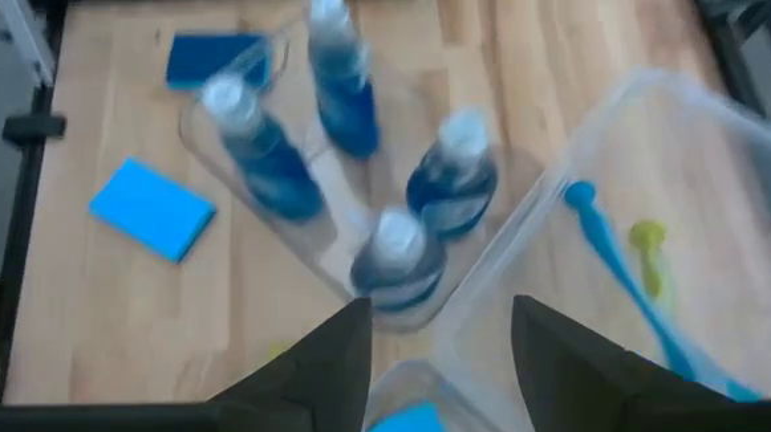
[request] Can I get the width of the blue sponge at pixel x=143, y=204? [inches]
[reply] 2.5 in
[request] closer one? the blue sponge at pixel x=143, y=204 / the blue brush at pixel x=692, y=363
[reply] the blue brush
